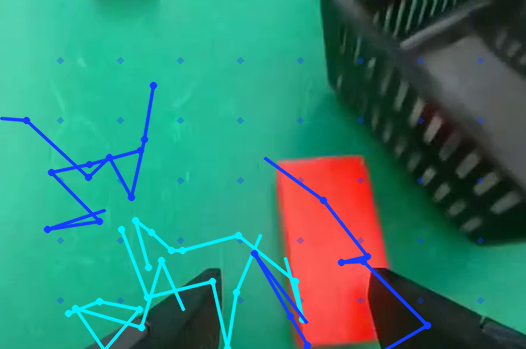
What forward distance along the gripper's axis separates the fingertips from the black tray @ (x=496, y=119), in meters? ~0.06 meters
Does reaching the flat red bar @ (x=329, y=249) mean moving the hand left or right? right
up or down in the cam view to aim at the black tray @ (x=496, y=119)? up
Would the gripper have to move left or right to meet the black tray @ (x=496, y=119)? right
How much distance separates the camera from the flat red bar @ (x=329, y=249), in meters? ~0.12 meters
